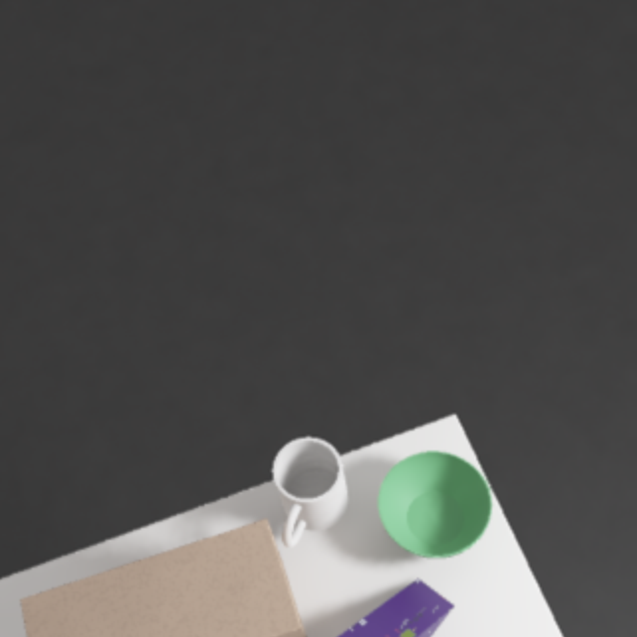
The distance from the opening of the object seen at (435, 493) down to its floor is 44 mm.
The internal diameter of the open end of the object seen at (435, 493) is 111 mm.
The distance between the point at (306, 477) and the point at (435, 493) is 139 mm.
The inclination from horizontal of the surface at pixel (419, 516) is 0 degrees.
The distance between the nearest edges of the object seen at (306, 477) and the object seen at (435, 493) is 36 mm.
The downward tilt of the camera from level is 59 degrees.
